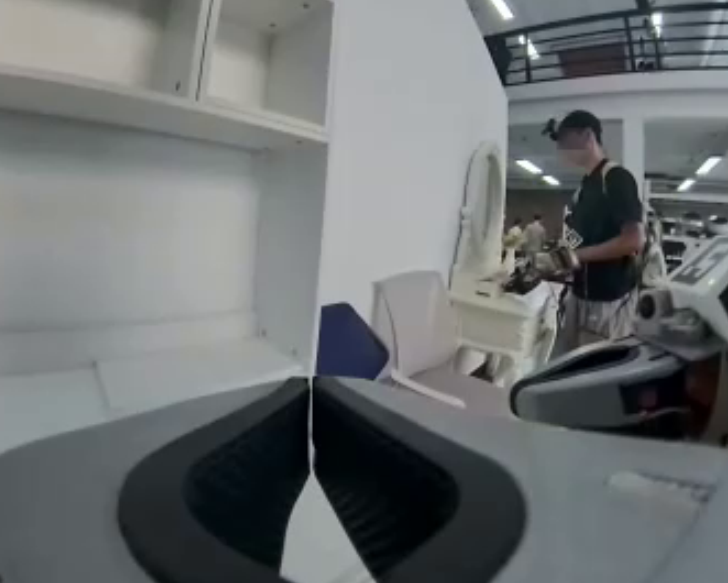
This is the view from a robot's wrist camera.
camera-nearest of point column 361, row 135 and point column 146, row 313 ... Point column 146, row 313.
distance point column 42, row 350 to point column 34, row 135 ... 0.423 meters.
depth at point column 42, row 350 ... 0.489 meters.
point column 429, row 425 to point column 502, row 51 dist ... 5.971 meters.
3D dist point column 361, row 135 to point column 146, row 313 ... 0.858 meters.
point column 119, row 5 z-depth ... 0.398 meters.
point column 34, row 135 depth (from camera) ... 0.384 meters.
